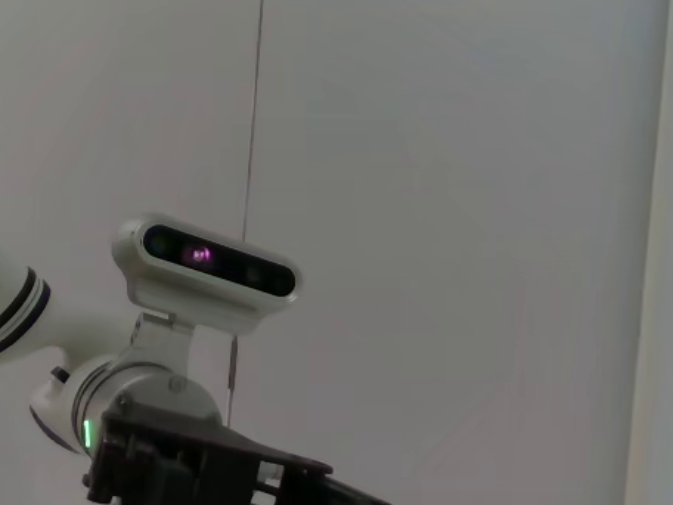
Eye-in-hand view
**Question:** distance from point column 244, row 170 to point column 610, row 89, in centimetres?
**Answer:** About 33.1 centimetres apart.

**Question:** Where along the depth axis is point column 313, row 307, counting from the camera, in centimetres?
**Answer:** Maybe 74.3 centimetres.

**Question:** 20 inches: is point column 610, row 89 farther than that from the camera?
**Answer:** Yes

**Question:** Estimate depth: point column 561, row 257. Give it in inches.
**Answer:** 31.2 inches or so.

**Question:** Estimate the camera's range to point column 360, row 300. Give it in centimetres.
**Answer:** Looks like 75.2 centimetres.

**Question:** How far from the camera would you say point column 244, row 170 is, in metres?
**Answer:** Roughly 0.727 metres from the viewpoint.

